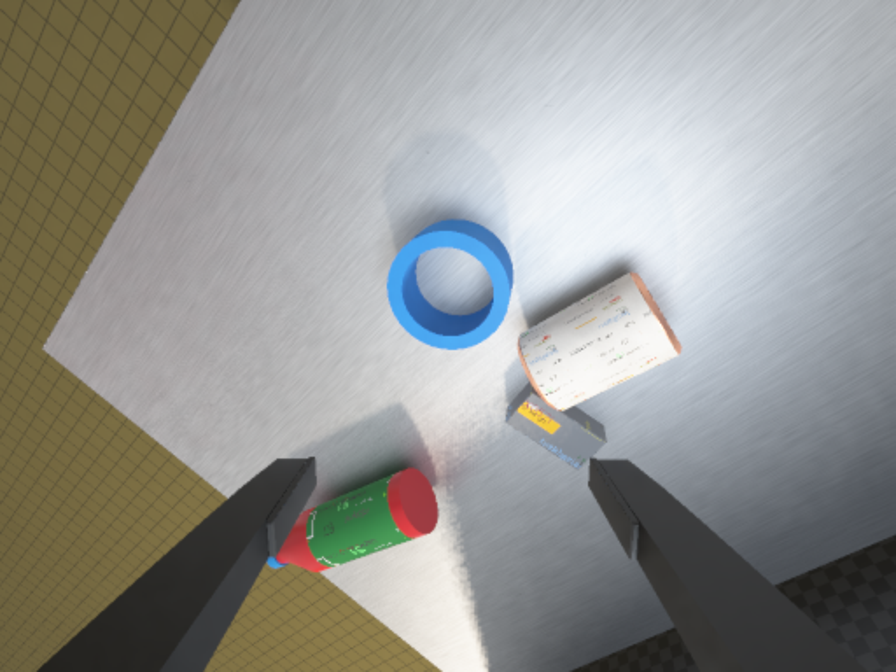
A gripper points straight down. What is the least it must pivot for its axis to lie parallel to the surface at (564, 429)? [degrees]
~89°

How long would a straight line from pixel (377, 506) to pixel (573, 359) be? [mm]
~257 millimeters

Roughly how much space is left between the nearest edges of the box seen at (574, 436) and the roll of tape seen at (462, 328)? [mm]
~71 millimeters

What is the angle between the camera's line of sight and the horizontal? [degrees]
~64°

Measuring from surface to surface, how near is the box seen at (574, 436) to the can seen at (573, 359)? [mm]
~11 millimeters

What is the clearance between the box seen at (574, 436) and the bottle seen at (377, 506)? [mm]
~126 millimeters

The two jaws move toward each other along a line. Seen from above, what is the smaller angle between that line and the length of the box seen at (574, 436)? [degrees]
~33°

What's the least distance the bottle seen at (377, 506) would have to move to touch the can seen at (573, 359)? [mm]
~182 millimeters

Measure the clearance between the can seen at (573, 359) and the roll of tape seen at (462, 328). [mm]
~21 millimeters

